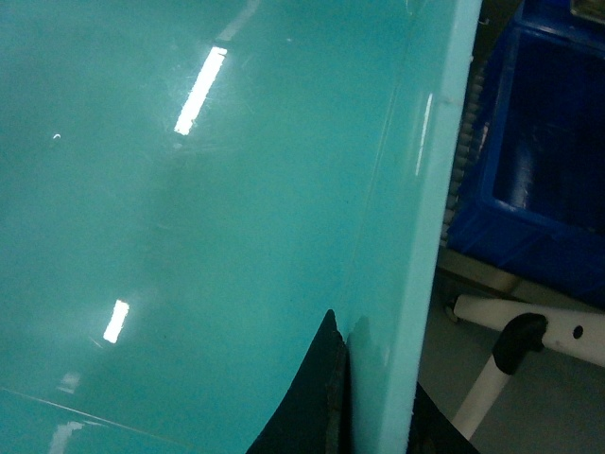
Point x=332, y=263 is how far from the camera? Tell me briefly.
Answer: Looks like 17 cm.
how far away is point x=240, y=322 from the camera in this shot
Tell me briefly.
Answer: It's about 17 cm away.
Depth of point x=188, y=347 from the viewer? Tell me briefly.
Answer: 16 cm from the camera.
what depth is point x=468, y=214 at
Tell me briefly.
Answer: That's 60 cm.
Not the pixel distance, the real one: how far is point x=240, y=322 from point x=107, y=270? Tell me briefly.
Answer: Around 6 cm, point to point.
